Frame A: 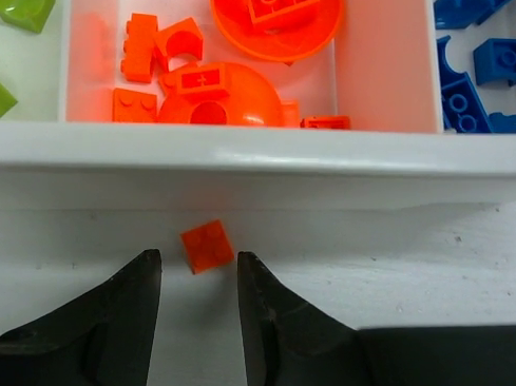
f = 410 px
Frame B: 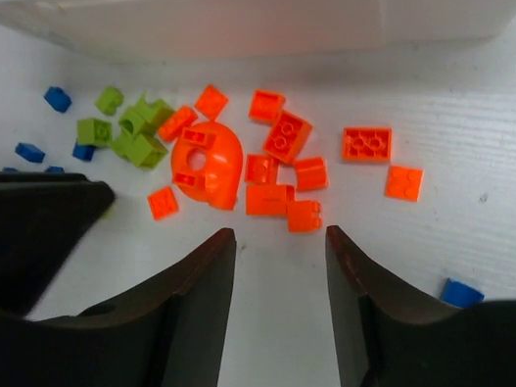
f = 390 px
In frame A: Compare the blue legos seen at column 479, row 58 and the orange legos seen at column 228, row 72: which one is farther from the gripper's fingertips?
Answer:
the blue legos
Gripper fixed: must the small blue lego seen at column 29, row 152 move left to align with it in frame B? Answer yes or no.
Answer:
no
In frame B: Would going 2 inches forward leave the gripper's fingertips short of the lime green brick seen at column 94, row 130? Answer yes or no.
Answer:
yes
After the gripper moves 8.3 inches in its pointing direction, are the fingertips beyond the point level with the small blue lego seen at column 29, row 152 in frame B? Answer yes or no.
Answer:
yes
